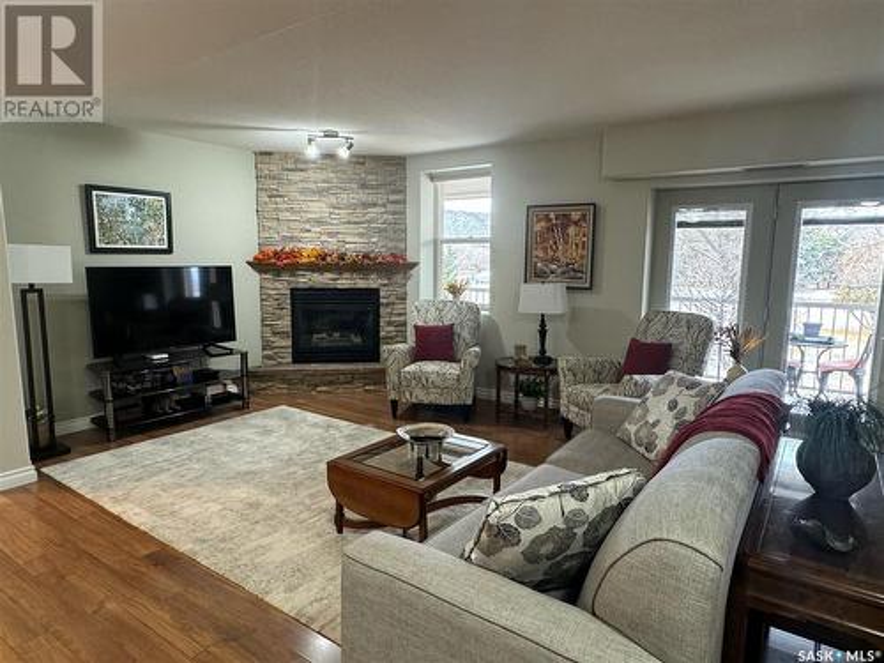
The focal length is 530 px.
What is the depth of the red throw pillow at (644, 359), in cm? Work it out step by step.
Edges: (624, 356), (673, 356)
True span: about 36.8 cm
Span in the image = 673 - 624 = 49 px
Depth = focal length * true span / span in the image = 530 * 36.8 / 49 = 398.0 cm
